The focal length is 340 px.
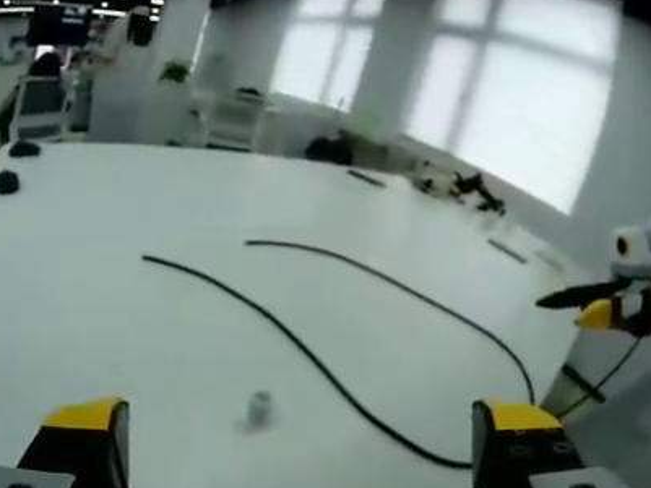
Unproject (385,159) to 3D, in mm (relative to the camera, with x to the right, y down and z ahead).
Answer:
(463, -642, 2538)

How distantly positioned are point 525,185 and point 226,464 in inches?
100.15

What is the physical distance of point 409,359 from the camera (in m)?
0.442

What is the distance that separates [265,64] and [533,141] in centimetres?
357.3

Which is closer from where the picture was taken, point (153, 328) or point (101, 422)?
point (101, 422)

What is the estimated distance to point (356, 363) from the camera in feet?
1.325

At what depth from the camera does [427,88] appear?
2642 mm

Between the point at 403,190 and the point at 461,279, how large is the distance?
0.797 meters

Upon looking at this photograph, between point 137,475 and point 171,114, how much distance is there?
54.30 inches

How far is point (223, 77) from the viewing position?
4986mm

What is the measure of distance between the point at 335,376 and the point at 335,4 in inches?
159.94

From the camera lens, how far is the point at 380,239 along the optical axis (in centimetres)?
82.6

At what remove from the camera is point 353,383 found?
0.370m

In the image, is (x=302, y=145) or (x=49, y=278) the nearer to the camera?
(x=49, y=278)

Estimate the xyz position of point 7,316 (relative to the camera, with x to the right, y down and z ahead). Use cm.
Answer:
(-34.7, 8.0, 24.8)

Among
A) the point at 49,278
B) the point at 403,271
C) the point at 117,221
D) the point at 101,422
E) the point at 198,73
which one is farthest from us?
the point at 198,73

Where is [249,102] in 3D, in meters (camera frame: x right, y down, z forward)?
(-0.762, -1.457, 3.255)

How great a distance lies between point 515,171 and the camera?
2212mm

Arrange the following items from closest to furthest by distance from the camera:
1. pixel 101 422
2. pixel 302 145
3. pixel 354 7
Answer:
pixel 101 422 < pixel 302 145 < pixel 354 7

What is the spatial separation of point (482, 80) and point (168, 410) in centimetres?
284.5

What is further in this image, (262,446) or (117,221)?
(117,221)

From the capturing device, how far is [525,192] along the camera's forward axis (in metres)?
2.176

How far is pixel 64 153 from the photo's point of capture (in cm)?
72.6
